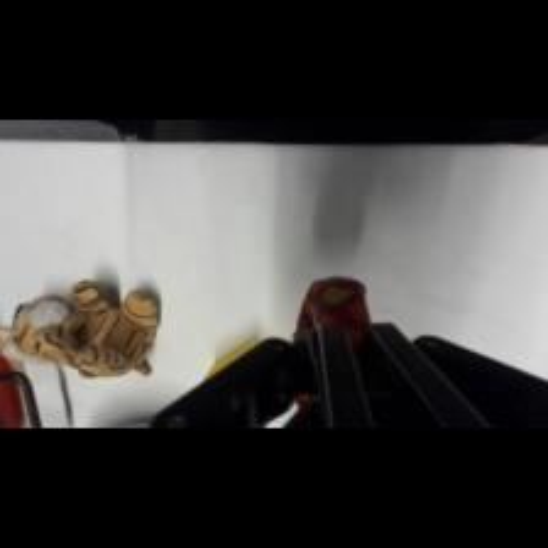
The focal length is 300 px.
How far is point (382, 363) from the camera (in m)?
0.10
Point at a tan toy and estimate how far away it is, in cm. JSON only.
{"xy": [94, 326], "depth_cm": 27.7}
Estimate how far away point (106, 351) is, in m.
0.24
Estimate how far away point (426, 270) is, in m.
0.26
